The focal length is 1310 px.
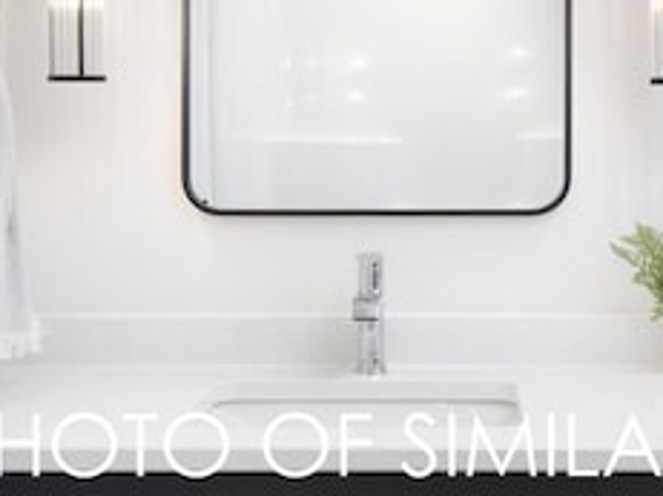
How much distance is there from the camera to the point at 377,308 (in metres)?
1.98

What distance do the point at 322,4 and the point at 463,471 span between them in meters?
0.88

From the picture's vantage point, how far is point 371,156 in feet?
6.79

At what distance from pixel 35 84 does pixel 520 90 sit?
2.52ft

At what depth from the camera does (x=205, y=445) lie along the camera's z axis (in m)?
1.51

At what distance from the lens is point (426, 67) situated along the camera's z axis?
2.05 meters

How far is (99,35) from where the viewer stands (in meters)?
2.05

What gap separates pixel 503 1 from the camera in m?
2.03

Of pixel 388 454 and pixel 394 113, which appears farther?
pixel 394 113

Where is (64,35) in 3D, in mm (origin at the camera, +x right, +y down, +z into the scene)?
(-404, -325, 2046)

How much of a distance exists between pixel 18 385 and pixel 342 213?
0.55 metres

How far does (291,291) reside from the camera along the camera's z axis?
2109 millimetres

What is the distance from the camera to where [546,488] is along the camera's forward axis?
1.49 meters

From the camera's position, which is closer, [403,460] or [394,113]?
[403,460]

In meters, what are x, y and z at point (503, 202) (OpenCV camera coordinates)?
(0.27, -0.07, 2.05)

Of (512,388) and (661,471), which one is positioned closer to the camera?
(661,471)

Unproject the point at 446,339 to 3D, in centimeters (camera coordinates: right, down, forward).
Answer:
(18, 14, 207)

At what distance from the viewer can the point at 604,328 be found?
2.04 metres

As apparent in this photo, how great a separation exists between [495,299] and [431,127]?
0.95ft

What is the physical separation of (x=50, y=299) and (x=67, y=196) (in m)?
0.17

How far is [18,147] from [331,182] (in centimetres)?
50
